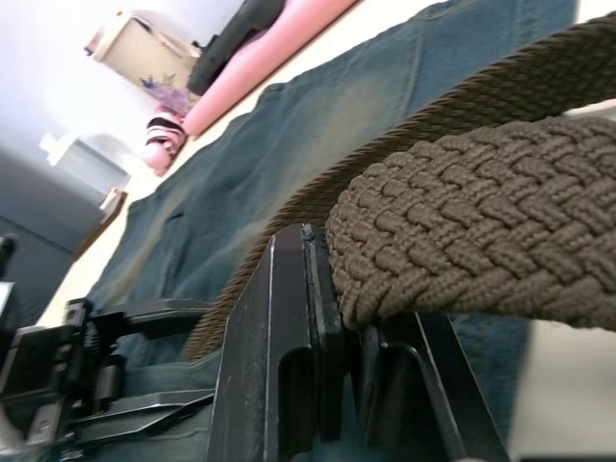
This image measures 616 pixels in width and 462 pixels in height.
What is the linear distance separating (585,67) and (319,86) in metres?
0.229

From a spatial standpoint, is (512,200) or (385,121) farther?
(385,121)

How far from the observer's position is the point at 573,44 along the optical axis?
11.0 cm

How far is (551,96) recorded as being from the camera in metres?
0.122

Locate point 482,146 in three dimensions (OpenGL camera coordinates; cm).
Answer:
(2.9, 1.3, -6.2)

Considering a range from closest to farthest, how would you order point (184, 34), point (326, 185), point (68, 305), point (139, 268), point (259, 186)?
point (326, 185), point (68, 305), point (259, 186), point (139, 268), point (184, 34)

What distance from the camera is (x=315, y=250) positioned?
2.85 inches

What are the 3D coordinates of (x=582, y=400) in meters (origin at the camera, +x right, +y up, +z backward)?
(0.065, -0.041, -0.086)

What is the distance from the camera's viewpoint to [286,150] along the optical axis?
293 millimetres

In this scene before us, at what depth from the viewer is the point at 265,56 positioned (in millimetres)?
468

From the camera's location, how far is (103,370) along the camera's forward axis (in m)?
0.204

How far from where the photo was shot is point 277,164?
0.289m

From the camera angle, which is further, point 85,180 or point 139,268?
point 85,180

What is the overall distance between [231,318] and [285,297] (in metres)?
0.011

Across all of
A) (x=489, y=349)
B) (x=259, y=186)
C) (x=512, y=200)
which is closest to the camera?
(x=512, y=200)

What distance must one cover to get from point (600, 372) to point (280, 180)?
0.215 metres

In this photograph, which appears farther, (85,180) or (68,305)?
(85,180)

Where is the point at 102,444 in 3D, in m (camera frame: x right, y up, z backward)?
(-0.099, -0.107, -0.180)

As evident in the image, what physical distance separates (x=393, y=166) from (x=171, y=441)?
0.564 ft

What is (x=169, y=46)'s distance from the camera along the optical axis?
62.0 cm

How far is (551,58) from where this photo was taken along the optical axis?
0.115 metres

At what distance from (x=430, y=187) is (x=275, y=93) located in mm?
350

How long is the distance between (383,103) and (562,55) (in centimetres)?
12.0
